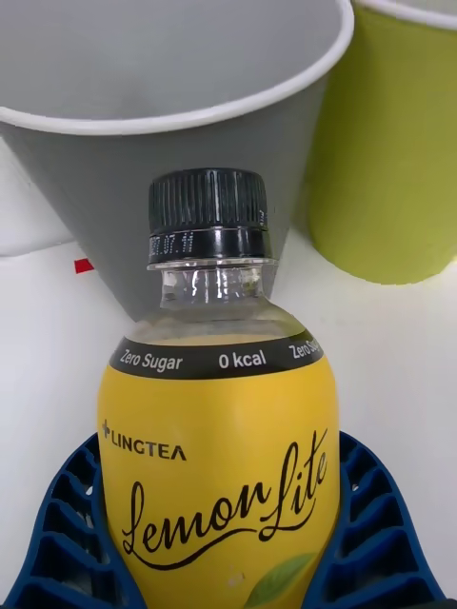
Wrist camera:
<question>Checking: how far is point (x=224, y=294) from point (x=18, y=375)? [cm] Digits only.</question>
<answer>31.2</answer>
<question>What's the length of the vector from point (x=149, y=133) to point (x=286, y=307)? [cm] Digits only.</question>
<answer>24.7</answer>
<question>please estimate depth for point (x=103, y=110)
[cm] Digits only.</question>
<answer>29.8</answer>
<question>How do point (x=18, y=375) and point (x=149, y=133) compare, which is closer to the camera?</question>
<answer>point (x=149, y=133)</answer>
